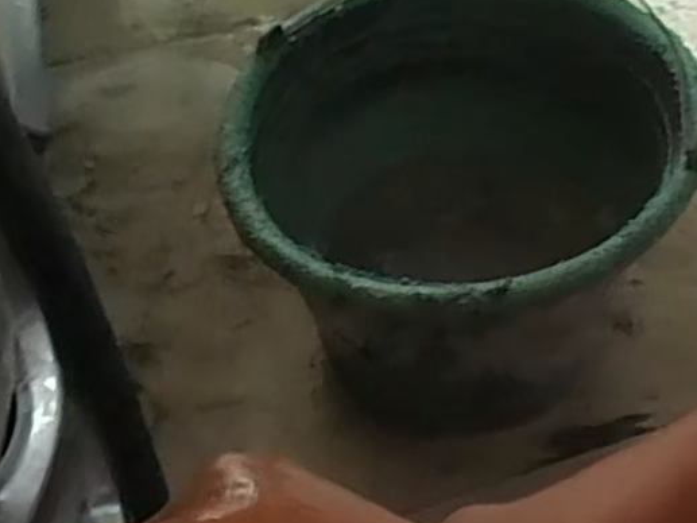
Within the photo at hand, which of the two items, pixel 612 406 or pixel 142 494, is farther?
pixel 612 406

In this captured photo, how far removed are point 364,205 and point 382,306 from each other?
0.720 ft

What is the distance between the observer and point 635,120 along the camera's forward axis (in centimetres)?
56.9

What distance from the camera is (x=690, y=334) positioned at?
23.70 inches

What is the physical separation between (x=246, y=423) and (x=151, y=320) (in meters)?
0.125

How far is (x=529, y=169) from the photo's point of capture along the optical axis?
598 millimetres

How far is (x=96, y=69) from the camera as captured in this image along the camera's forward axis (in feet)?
2.939

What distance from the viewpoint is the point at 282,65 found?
0.536 metres

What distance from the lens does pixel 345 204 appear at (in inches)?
23.80

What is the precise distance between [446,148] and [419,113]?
33 millimetres

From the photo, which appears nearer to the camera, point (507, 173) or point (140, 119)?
point (507, 173)

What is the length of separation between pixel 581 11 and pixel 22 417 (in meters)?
0.447

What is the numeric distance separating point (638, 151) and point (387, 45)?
0.649ft

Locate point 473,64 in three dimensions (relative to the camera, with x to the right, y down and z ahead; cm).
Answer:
(9.2, -14.4, 59.5)

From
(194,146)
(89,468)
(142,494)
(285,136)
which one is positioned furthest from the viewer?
(194,146)

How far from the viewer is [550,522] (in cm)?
23.2

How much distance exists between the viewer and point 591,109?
1.893ft

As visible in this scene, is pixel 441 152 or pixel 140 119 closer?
pixel 441 152

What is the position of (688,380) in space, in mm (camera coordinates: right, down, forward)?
(250, 88, 582)

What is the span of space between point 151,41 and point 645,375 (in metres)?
0.632

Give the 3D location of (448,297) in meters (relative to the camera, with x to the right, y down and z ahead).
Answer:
(0.048, 0.017, 0.390)

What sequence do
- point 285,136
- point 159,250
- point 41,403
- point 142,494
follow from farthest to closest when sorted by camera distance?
point 159,250 → point 285,136 → point 142,494 → point 41,403

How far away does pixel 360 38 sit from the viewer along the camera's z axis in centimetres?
59.0
